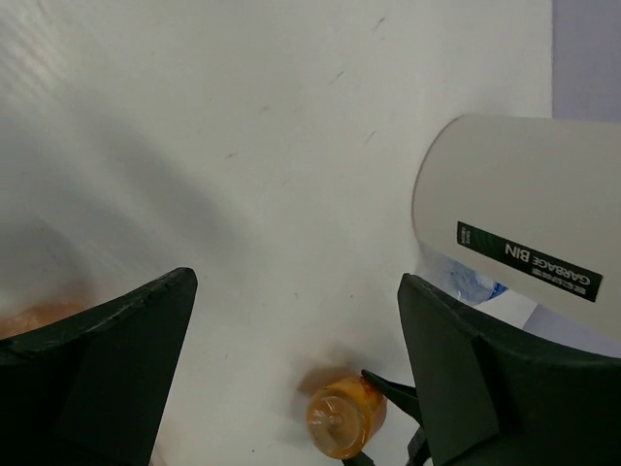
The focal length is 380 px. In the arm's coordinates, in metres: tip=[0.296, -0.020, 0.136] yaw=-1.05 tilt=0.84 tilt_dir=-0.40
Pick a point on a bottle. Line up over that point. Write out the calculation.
Bottle: pixel (345, 413)
Spot straight below the gripper: (169, 201)
Gap right in the picture: about 0.118 m
Gap up in the picture: about -0.223 m
Picture right, in the arm's axes = (cos(yaw), sin(yaw)) = (cos(-1.05), sin(-1.05)) = (0.498, -0.867)
Picture up, in the arm's axes = (-sin(yaw), cos(yaw)) = (0.867, 0.498)
Move = gap right * picture right + gap up * picture up = 0.118 * (0.498, -0.867) + (-0.223) * (0.867, 0.498) = (-0.135, -0.213) m
Target = tip + move = (0.296, -0.020) + (-0.135, -0.213) = (0.161, -0.233) m
Distance to move = sqrt((-0.135)^2 + (-0.213)^2) = 0.252 m
Lined up to begin with (within 0.02 m)? 0.252 >= 0.02, so no
